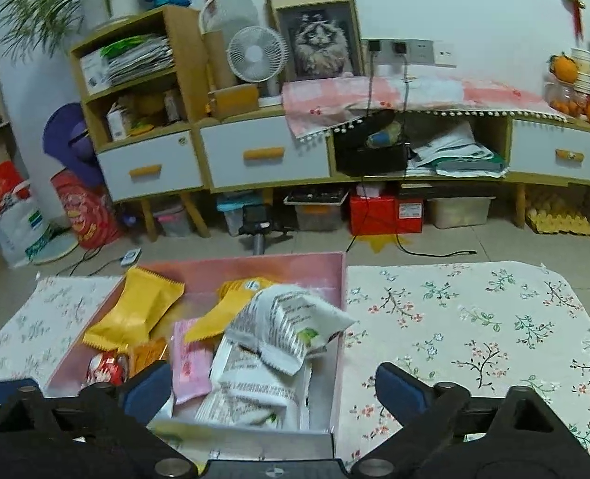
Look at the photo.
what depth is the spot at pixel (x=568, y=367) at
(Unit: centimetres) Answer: 22.6 cm
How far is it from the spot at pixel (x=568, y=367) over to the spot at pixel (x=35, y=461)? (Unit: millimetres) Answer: 359 mm
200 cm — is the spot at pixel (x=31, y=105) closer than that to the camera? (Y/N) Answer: Y
